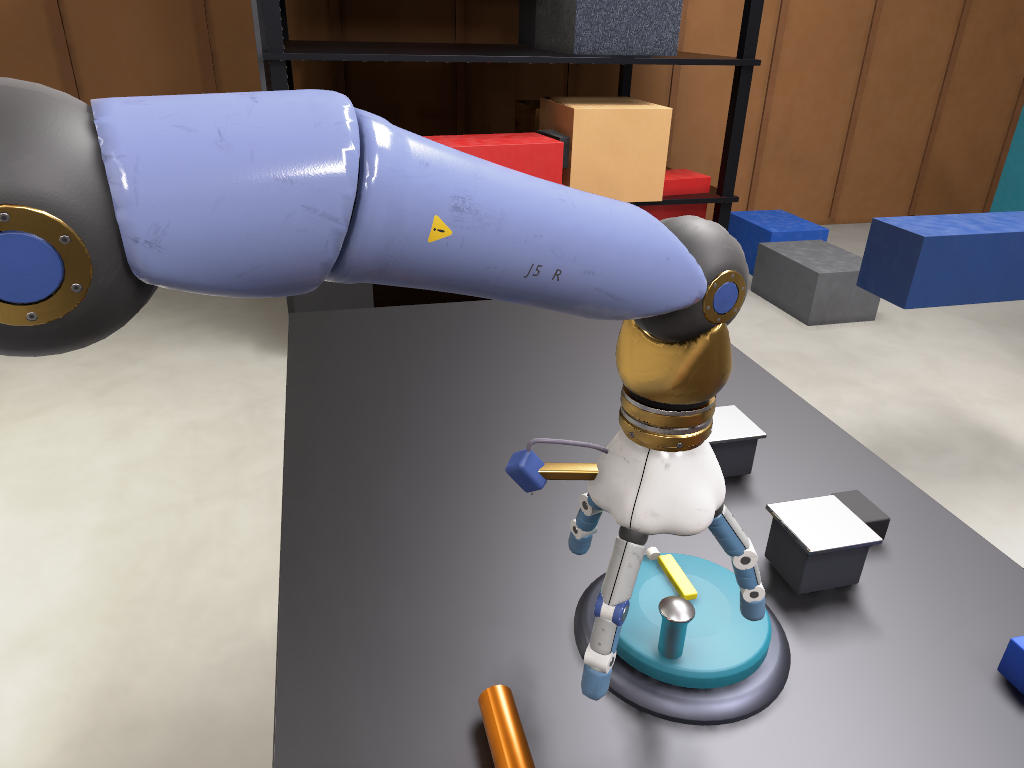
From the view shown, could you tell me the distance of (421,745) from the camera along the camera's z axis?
55.3 centimetres

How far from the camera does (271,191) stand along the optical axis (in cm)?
26.2

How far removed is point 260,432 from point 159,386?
617mm

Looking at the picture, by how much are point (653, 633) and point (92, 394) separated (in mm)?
2877

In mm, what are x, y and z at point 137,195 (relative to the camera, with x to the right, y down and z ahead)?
(-125, -63, 244)

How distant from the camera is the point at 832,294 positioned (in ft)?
12.024

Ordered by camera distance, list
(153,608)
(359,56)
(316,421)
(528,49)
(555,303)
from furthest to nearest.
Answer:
(528,49)
(359,56)
(153,608)
(316,421)
(555,303)

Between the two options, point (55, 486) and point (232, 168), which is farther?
point (55, 486)

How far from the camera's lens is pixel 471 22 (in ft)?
14.347

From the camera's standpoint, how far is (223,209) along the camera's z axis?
0.256 meters

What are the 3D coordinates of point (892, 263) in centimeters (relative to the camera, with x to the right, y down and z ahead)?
(114.0, -36.1, 219.2)

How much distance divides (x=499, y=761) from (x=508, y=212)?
0.395m

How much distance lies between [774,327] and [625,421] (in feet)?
11.387

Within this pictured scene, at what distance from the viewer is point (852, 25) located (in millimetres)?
4974

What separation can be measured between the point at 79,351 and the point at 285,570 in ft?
9.975

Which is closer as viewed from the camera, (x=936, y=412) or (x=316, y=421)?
(x=316, y=421)

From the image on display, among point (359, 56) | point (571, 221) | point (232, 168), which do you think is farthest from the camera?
point (359, 56)

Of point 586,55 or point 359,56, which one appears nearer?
point 359,56

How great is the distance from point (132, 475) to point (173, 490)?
183 mm

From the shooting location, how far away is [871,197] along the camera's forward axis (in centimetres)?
561.4

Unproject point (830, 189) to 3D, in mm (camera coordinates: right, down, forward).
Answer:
(2391, -1460, 5493)

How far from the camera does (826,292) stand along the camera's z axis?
3.650 meters

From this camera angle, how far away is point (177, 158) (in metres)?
0.250
